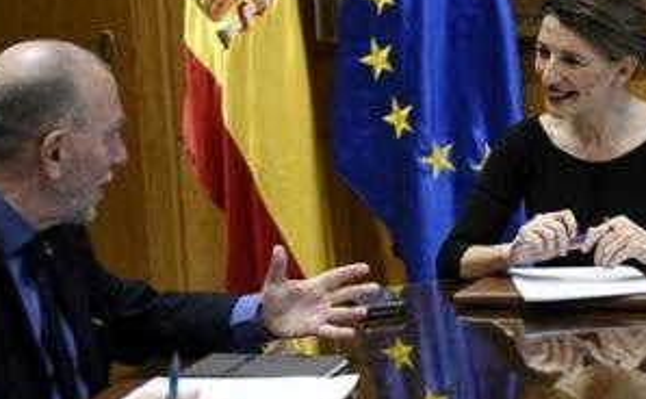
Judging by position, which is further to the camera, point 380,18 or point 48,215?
point 380,18

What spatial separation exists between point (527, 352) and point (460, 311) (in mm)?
293

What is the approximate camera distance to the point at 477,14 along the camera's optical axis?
12.3 feet

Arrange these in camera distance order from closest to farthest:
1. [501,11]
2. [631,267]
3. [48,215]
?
1. [48,215]
2. [631,267]
3. [501,11]

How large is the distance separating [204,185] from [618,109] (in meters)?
1.37

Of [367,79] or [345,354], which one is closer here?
[345,354]

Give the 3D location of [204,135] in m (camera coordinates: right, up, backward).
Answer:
(-0.33, 0.18, -3.92)

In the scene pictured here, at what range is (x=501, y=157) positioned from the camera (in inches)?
119

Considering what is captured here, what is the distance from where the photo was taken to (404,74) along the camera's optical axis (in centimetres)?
379

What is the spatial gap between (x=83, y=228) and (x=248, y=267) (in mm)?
1756

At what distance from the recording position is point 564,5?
297 cm

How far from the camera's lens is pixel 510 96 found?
3.68m

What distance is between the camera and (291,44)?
389cm

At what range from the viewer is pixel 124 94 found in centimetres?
428

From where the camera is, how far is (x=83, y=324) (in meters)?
2.07

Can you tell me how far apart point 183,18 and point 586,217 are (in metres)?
1.74

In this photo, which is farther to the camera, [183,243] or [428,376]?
[183,243]

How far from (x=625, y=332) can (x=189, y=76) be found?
2040mm

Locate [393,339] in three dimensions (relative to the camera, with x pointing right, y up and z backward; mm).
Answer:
(112, -221, -2190)

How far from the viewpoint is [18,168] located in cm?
193

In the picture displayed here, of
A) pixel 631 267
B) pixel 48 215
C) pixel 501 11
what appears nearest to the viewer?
pixel 48 215

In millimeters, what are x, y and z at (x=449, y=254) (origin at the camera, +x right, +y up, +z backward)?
(258, -113, -2804)

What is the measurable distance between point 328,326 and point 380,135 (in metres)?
1.74
